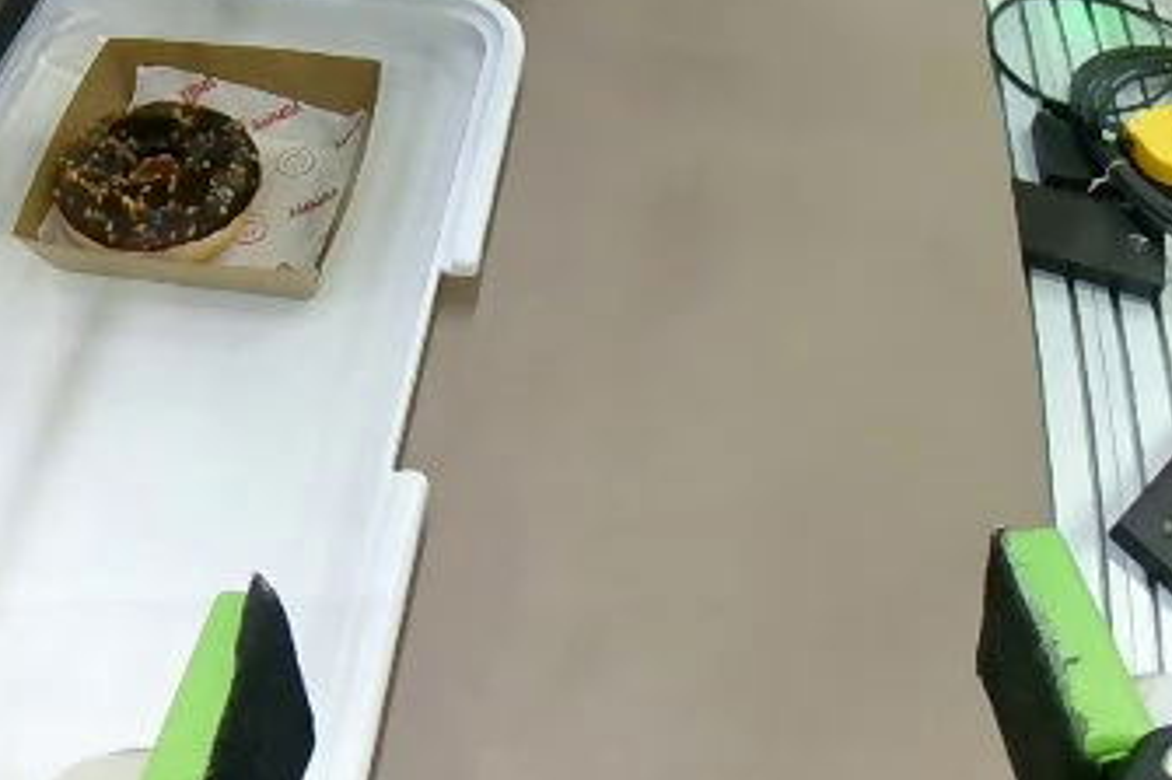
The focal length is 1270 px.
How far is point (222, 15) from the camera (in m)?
0.635
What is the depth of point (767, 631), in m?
0.452
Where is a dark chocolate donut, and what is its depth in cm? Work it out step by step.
Location: (159, 176)
Edge pixels: (57, 176), (260, 176)
Apparent span = 260 - 57 = 203 px
Actual span ~ 9.2 cm
Distance = focal length * actual span / apparent span = 1270 * 9.2 / 203 = 57.6 cm
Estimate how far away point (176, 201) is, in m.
0.543
